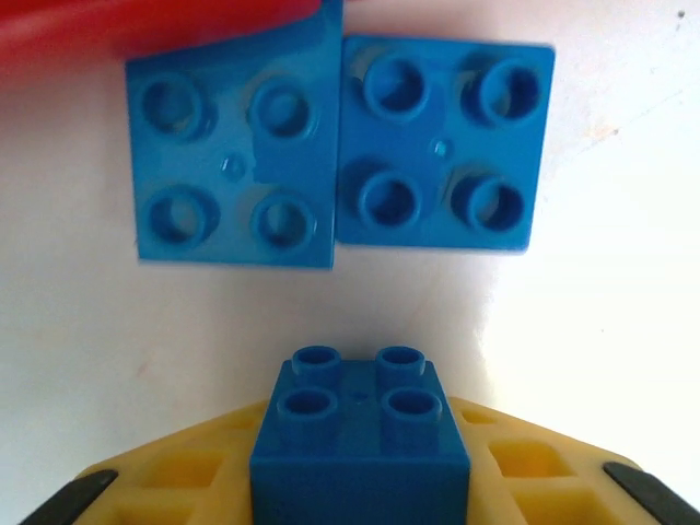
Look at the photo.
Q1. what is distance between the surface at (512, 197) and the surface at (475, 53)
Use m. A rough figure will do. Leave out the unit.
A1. 0.02

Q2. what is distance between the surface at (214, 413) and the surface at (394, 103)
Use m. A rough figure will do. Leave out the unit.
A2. 0.08

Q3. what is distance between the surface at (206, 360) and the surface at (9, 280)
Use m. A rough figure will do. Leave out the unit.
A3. 0.04

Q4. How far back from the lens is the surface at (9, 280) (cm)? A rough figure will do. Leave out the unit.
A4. 9

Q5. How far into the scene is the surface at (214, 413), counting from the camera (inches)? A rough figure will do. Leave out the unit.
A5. 4

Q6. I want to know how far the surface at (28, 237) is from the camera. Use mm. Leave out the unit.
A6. 87

